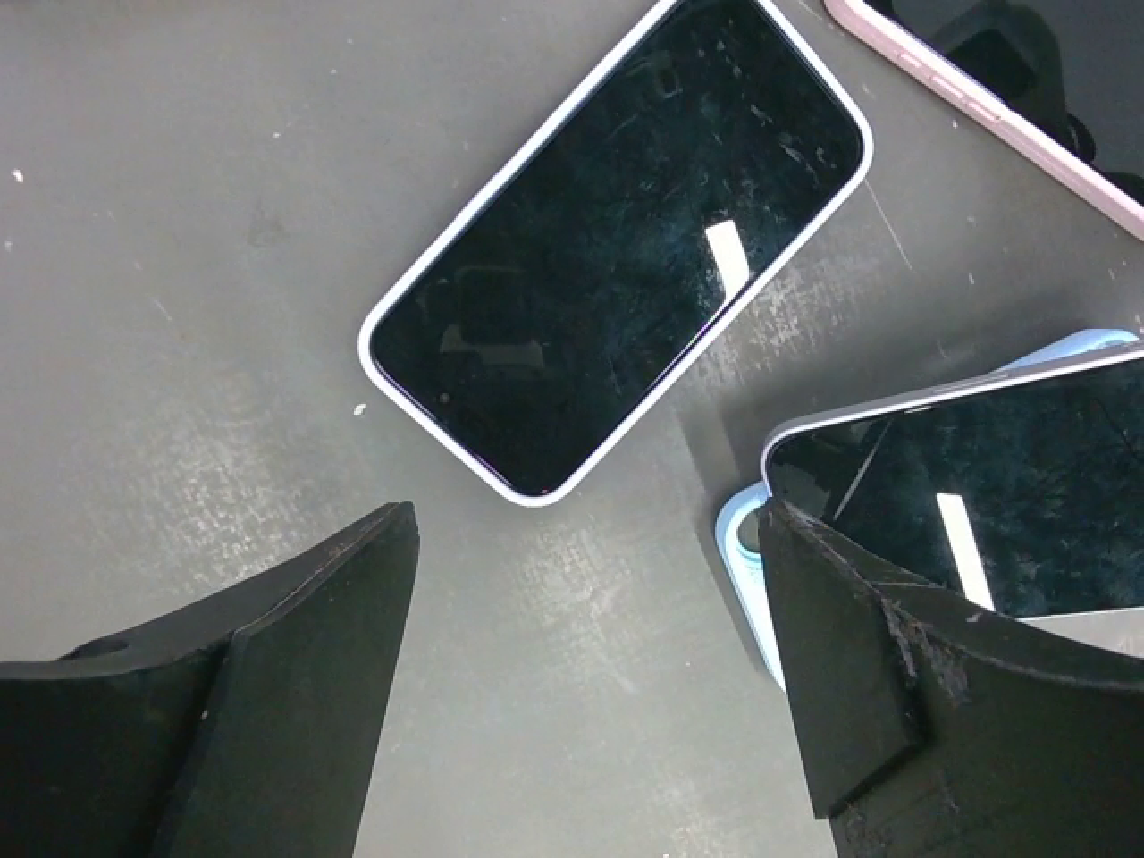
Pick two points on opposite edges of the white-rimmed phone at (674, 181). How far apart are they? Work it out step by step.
Physical size ≈ 15.1 cm
Opposite edges: (435, 436), (806, 42)
Apparent size = sqrt((806 - 435)^2 + (436 - 42)^2) = 541 px
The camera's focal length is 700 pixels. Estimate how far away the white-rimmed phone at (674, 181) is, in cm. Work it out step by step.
Depth = focal length * physical size / apparent size = 700 * 15.1 / 541 = 19.5 cm
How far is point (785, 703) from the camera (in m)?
0.238
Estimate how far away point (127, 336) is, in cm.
19.4
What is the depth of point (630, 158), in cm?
19.2
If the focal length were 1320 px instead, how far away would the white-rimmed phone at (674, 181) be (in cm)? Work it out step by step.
Depth = focal length * physical size / apparent size = 1320 * 15.1 / 541 = 36.8 cm
